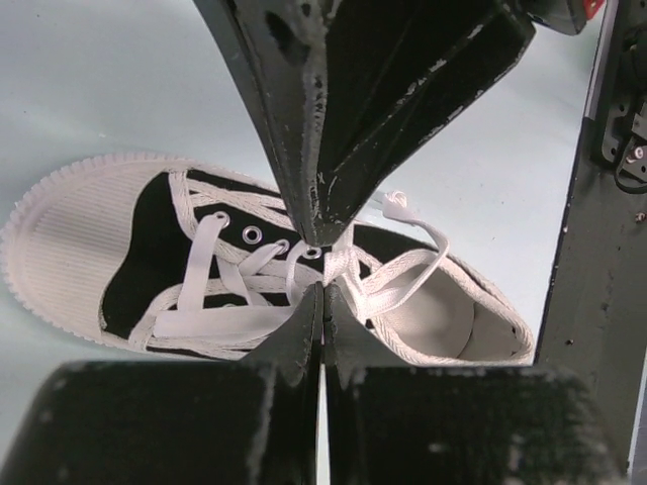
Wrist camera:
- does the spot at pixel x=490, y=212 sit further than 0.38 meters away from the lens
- no
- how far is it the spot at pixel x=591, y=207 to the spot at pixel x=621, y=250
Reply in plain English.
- I'd say 0.048 meters.
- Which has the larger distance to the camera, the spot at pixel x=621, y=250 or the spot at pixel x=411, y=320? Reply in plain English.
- My answer is the spot at pixel x=621, y=250.
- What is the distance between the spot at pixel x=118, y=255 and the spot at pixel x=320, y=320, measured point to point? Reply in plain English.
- The distance is about 0.109 meters.
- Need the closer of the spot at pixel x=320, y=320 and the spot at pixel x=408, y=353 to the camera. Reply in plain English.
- The spot at pixel x=320, y=320 is nearer.
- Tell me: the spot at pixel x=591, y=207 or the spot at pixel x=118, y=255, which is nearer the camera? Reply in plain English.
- The closer one is the spot at pixel x=118, y=255.
